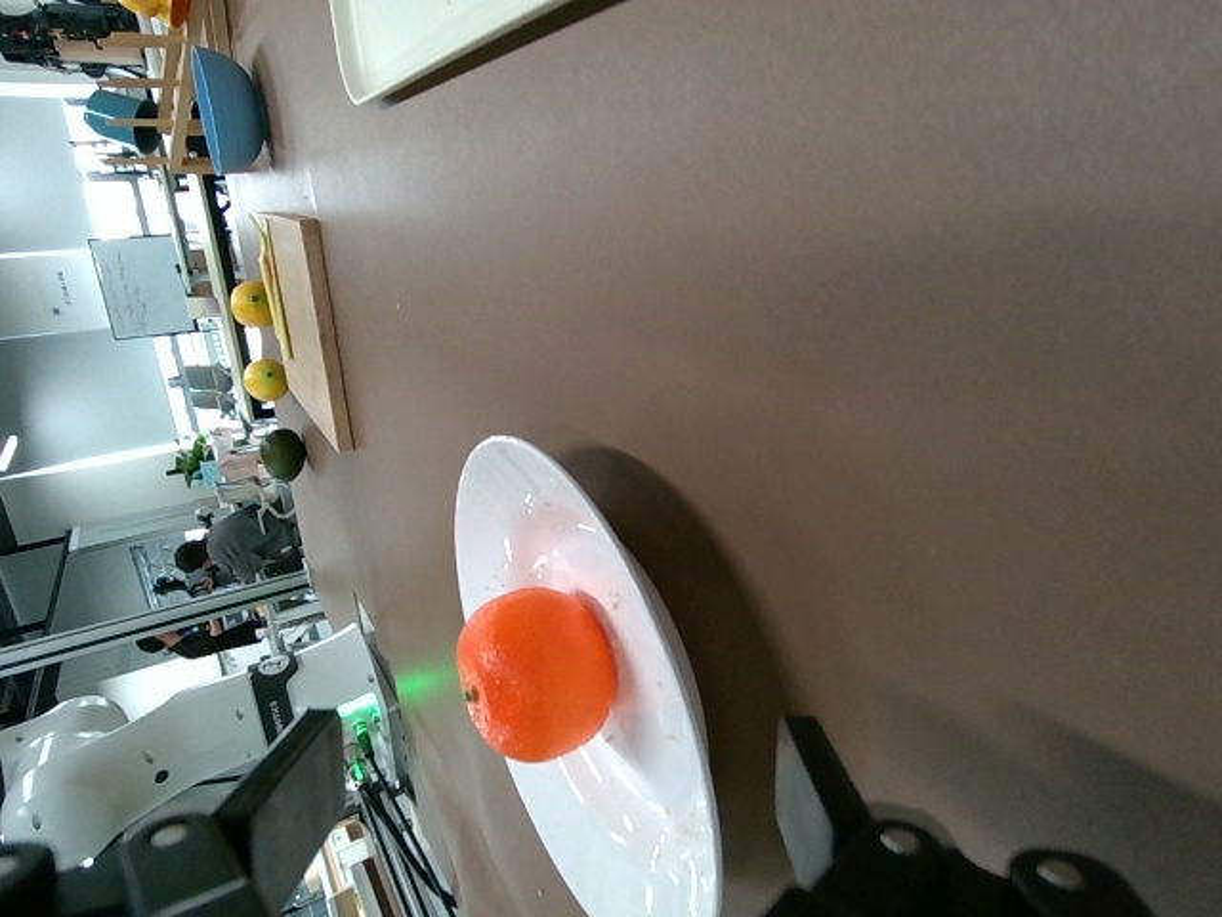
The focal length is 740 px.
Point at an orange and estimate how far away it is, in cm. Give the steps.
Position in the image: (537, 673)
Edge pixels: (512, 590), (566, 753)
Apparent size = sqrt((566 - 512)**2 + (753 - 590)**2) = 172 px
True size ~ 7.2 cm
Depth = focal length * true size / apparent size = 740 * 7.2 / 172 = 31.0 cm
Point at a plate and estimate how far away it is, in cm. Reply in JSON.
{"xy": [659, 812], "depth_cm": 31.2}
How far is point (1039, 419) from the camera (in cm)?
14.3
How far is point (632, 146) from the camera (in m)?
0.24
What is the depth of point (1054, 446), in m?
0.14
